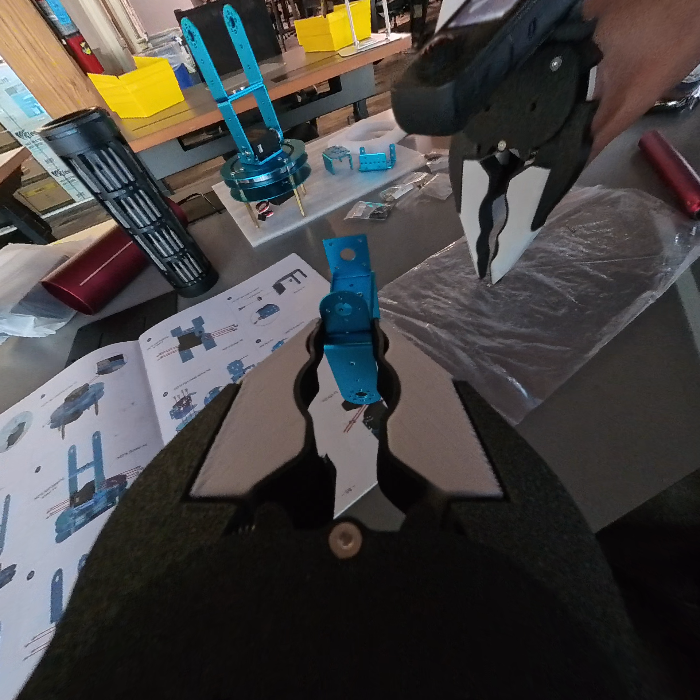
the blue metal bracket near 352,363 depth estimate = 154 millimetres
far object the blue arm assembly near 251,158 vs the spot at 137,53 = the spot at 137,53
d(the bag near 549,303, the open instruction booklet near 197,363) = 331 millimetres
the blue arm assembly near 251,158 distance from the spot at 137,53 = 5935 millimetres
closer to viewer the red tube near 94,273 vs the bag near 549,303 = the bag
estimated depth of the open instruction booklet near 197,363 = 292 millimetres
